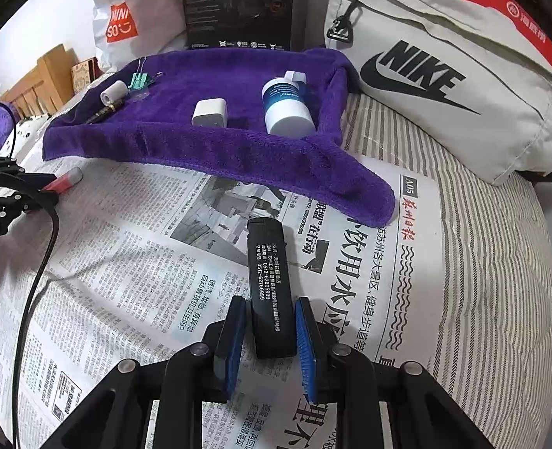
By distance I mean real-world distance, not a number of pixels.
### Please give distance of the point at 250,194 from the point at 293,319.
~0.091 metres

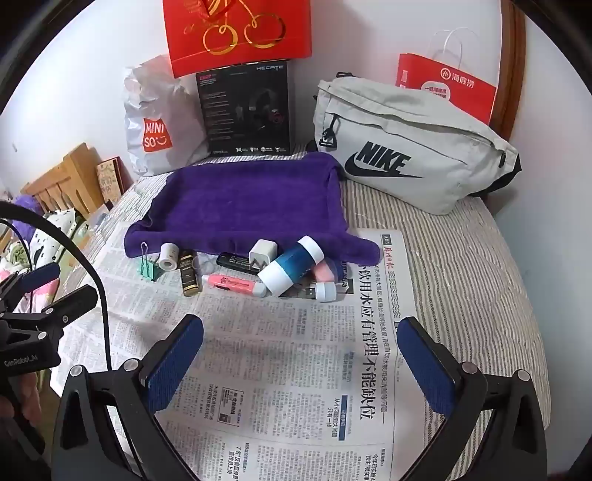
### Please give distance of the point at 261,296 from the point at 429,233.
~0.284 metres

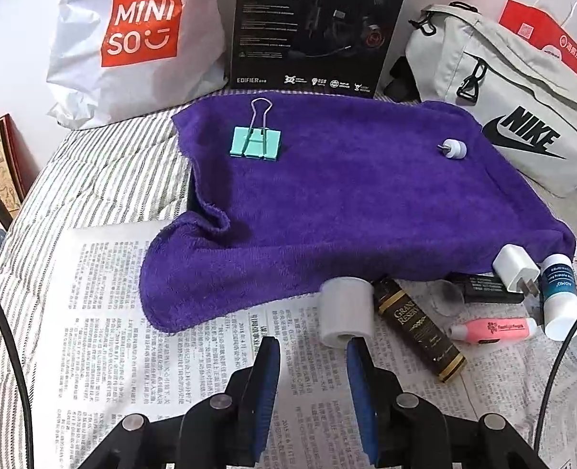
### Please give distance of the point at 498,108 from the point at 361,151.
~0.225 metres

